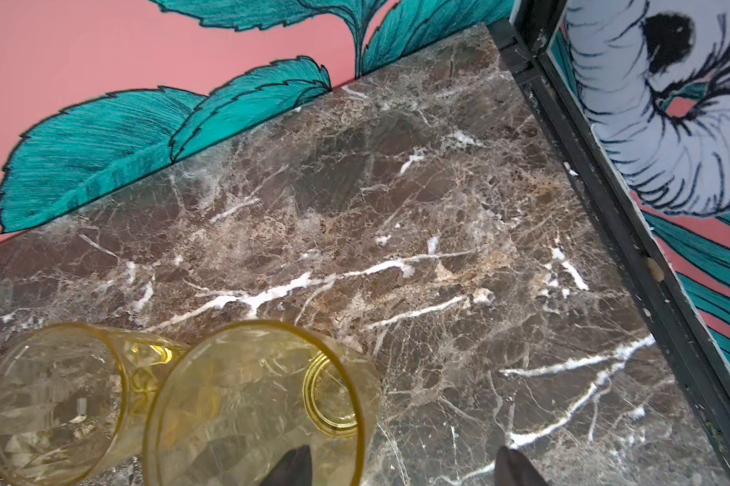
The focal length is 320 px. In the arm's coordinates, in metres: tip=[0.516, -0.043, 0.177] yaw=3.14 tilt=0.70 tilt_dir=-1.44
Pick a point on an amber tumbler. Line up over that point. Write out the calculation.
Amber tumbler: pixel (37, 435)
Going straight down, the gripper lands at: (418, 401)
Gap right in the image ≈ -0.217 m
Gap up in the image ≈ -0.009 m
Image right, in the arm's axes = (cos(yaw), sin(yaw)) = (cos(3.14), sin(3.14)) = (-1.000, 0.002)
Image up, in the arm's axes = (-sin(yaw), cos(yaw)) = (-0.002, -1.000)
Move = gap right × image right + gap up × image up = -0.217 × (-1.000, 0.002) + (-0.009) × (-0.002, -1.000) = (0.217, 0.009) m
New position = tip + move = (0.516, -0.043) + (0.217, 0.009) = (0.733, -0.034) m
Length of the move = √(0.217² + 0.009²) = 0.217 m
Lined up before moving (within 0.02 m)? 0.217 ≥ 0.02, so no
